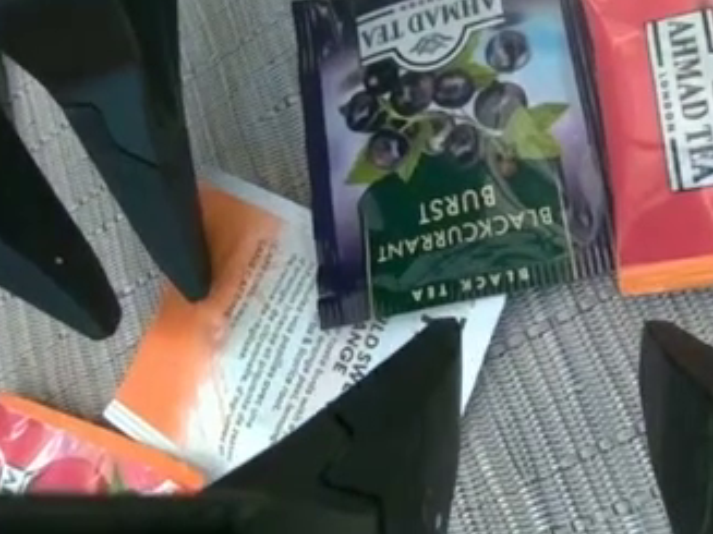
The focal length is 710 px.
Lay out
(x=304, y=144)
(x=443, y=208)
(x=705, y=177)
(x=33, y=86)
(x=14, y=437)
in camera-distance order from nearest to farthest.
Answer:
(x=705, y=177), (x=443, y=208), (x=304, y=144), (x=14, y=437), (x=33, y=86)

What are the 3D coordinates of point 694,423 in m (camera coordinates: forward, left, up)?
(0.078, -0.040, -0.019)

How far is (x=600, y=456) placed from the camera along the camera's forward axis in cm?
11.9

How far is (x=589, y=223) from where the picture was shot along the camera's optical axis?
0.403 feet

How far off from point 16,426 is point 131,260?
4.8cm

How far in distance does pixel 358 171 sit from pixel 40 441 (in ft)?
0.332

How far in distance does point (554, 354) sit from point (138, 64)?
8.8 centimetres

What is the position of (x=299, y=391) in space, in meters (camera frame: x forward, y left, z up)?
(0.150, 0.011, -0.025)

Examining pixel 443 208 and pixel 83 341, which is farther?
pixel 83 341

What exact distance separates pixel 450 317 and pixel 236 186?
0.062 m

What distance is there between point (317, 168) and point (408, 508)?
9.5cm

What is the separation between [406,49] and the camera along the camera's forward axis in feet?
0.488

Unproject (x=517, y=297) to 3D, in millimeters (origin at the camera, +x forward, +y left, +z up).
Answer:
(131, -31, -6)

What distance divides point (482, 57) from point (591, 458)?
0.080 metres

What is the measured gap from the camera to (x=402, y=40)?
0.150m

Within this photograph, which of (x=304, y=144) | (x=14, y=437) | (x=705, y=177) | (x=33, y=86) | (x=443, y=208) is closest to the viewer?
(x=705, y=177)

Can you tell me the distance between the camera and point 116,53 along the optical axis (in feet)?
0.414

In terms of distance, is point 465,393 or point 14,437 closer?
point 465,393

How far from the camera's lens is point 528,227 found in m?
0.128

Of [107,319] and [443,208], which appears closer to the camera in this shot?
[443,208]

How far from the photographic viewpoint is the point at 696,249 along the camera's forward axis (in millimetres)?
113

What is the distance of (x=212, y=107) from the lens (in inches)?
7.03

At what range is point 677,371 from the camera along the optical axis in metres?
0.083
